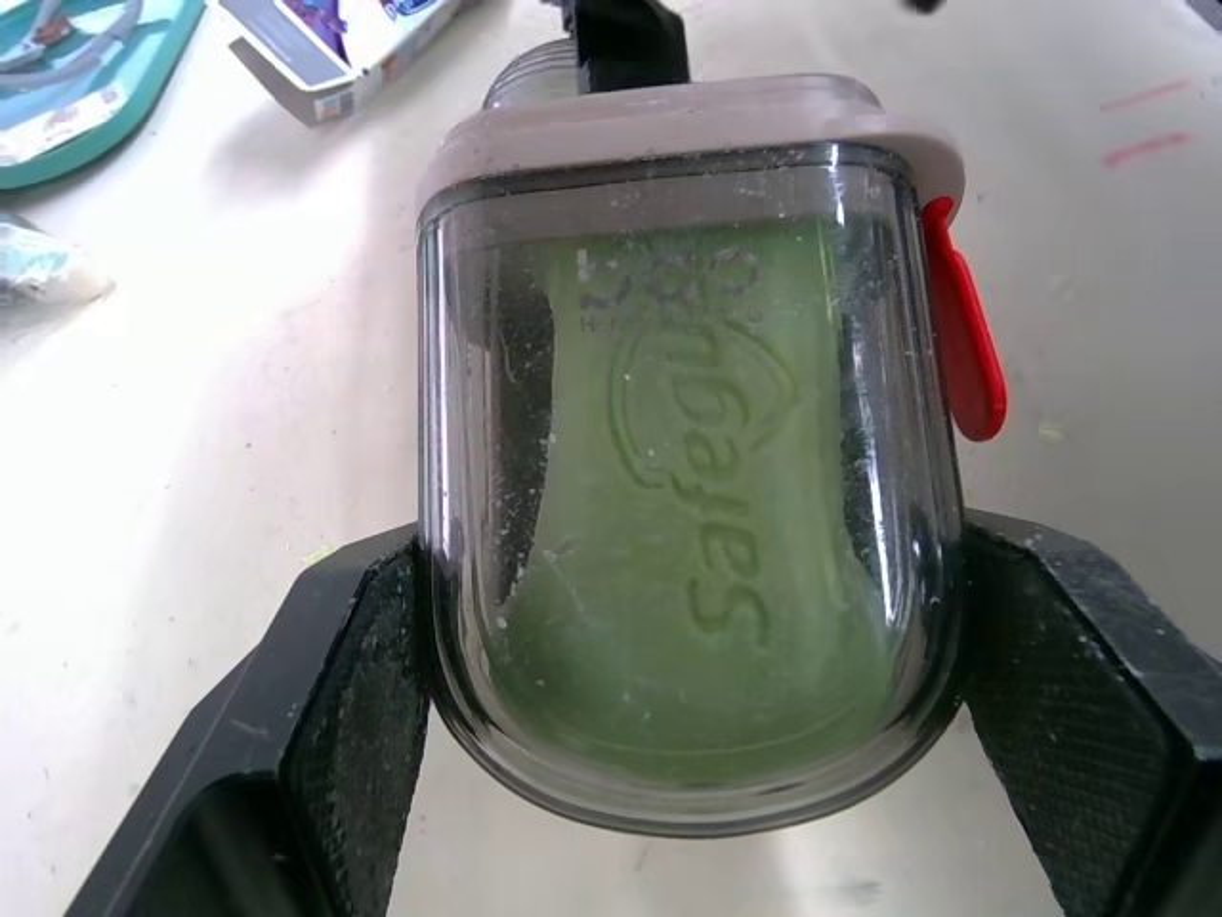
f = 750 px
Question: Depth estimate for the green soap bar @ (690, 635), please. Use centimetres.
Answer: 8.1

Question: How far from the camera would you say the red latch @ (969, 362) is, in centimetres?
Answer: 9.0

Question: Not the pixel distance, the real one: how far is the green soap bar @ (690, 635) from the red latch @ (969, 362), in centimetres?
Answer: 4.7

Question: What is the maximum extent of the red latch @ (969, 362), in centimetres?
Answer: 3.1

